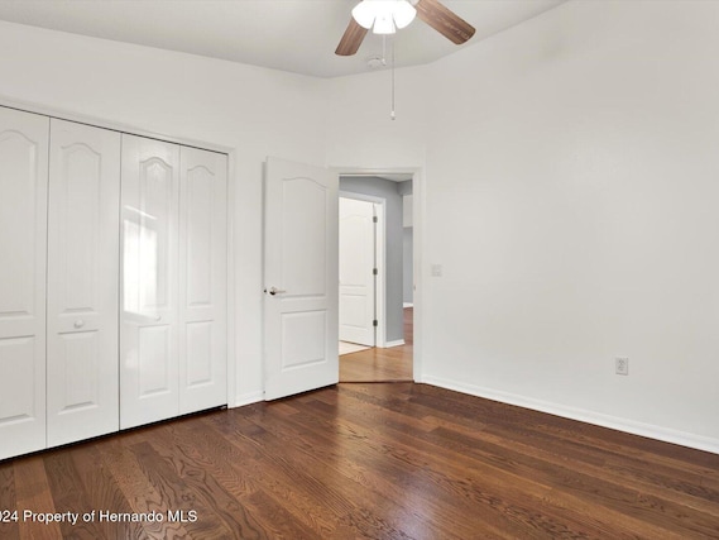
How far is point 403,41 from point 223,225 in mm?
2053

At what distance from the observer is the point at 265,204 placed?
10.8 feet

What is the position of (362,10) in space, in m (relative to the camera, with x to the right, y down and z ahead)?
(0.01, -1.28, 1.96)

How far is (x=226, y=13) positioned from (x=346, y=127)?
1.37 meters

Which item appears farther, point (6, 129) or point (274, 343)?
point (274, 343)

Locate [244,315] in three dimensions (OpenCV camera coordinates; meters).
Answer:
(-0.93, 0.37, 3.28)

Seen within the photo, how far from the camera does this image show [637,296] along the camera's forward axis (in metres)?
2.49

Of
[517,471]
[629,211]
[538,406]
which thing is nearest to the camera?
[517,471]

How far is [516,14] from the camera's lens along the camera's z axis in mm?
2881

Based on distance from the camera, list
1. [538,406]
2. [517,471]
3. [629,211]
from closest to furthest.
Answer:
[517,471] → [629,211] → [538,406]

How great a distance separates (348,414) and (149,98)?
266 centimetres

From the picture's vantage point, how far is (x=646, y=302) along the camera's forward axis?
2461mm

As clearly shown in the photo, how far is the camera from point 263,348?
11.0 ft

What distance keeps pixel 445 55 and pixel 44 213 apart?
3.22 metres

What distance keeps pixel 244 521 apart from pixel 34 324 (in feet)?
5.79

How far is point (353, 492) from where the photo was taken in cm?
190

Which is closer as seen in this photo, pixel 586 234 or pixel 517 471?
pixel 517 471

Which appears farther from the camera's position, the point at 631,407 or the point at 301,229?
the point at 301,229

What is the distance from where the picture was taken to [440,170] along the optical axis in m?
3.63

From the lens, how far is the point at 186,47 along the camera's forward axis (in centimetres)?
294

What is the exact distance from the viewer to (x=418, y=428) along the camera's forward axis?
266 centimetres

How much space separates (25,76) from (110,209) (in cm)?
84

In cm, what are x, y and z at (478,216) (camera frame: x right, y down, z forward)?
(102, -46, 337)
